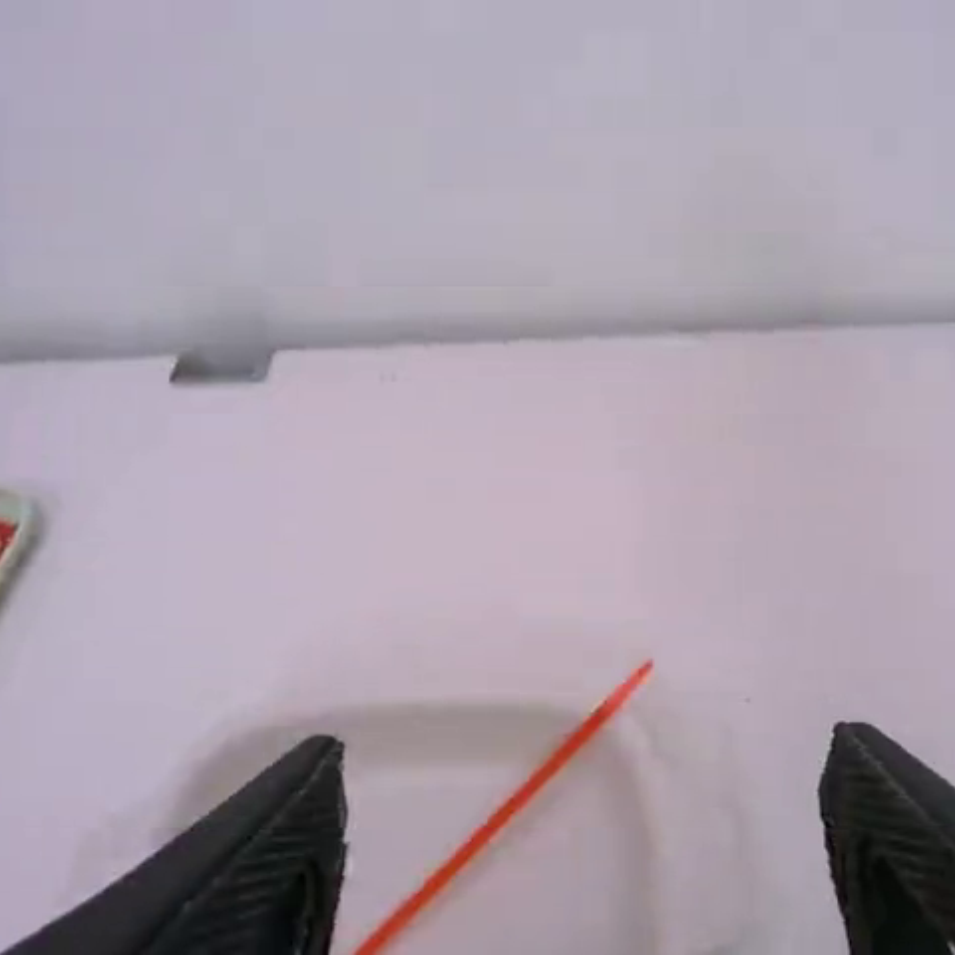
The TCP must translate sideways to align with the white bowl seen at x=603, y=741, by 0.6 cm to the right.
To be level with the white bowl seen at x=603, y=741, the gripper must still advance 17.4 cm.
